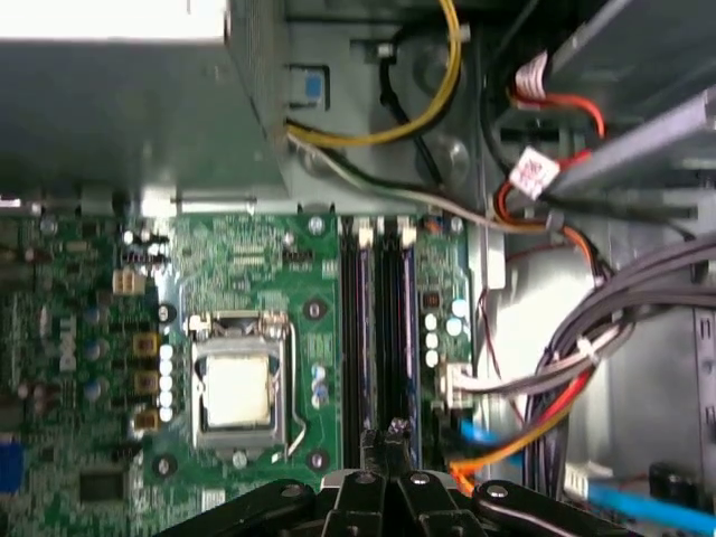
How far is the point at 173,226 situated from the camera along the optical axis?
8.78 inches

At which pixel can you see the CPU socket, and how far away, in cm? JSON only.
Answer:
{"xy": [238, 387], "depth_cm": 21.5}

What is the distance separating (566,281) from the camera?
25.2 cm

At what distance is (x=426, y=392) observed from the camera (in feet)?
0.737

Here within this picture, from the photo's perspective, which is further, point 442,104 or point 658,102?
point 658,102

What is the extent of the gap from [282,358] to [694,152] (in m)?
0.181

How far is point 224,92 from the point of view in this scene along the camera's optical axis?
0.109 metres

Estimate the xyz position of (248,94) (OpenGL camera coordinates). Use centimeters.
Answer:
(-2.7, 4.5, -11.1)

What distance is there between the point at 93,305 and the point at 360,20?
0.205 metres

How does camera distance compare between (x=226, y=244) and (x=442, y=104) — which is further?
(x=226, y=244)

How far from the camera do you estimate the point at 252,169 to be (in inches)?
7.01

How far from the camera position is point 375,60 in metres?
0.244

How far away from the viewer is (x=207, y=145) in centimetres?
14.9

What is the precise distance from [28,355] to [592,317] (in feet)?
0.855

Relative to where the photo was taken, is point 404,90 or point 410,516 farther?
point 404,90

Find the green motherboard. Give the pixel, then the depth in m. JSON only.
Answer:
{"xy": [225, 263], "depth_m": 0.224}

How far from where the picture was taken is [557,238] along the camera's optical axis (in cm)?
24.8

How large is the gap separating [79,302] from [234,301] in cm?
7.6

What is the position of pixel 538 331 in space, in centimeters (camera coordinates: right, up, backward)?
(10.3, -3.2, -24.9)
